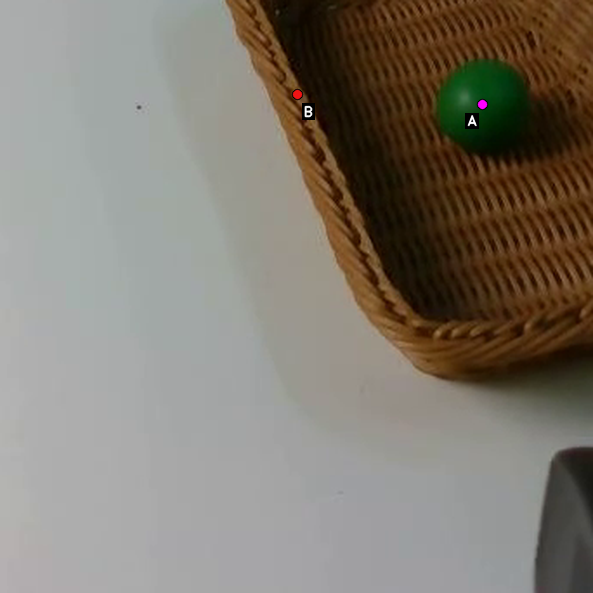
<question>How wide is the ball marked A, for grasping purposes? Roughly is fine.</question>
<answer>2 inches</answer>
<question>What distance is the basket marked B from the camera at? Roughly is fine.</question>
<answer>19 inches</answer>
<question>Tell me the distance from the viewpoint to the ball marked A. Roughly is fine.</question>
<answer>20 inches</answer>
